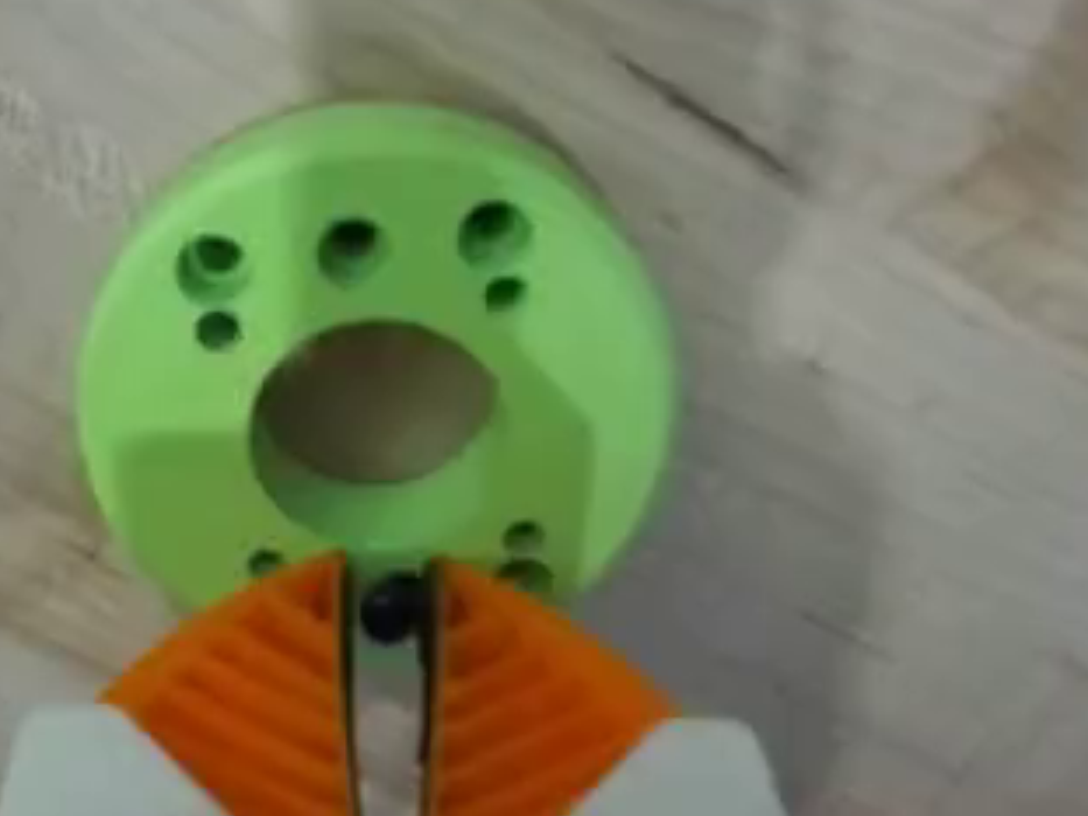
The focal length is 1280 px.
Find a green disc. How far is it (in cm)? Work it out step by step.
Position in the image: (390, 215)
Edge pixels: (80, 358), (668, 347)
Size in pixels = √((668 − 80)² + (358 − 347)²) = 588 px
Real size ≈ 8.2 cm
Distance from the camera = focal length × real size ÷ size in pixels = 1280 × 8.2 ÷ 588 = 17.9 cm
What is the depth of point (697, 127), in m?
0.182
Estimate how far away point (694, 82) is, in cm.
17.9
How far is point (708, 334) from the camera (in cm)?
19.9
